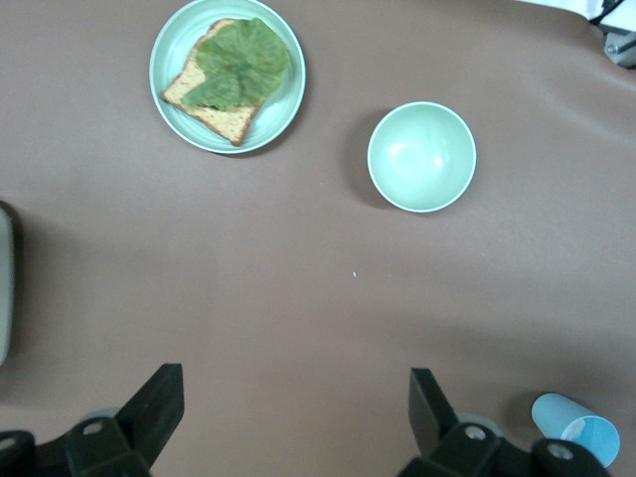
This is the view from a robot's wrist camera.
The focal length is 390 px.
<question>Across the image, toward the green bowl @ (422, 153), which way does the cup need to go? Left or right?</question>
<answer>left</answer>
<question>Someone wants to drag the green bowl @ (422, 153) to the plate @ (191, 22). Do they drag it right or left in the picture?</question>
<answer>left</answer>
<question>Is the gripper opening of 5 centimetres too narrow to fit around the green bowl @ (422, 153)?</question>
<answer>yes</answer>
<question>Which direction on screen, down or up, brings the plate @ (191, 22) to the cup?</question>
<answer>down</answer>
<question>To reach the plate @ (191, 22), which vertical direction in the picture must the green bowl @ (422, 153) travel?</question>
<answer>up</answer>
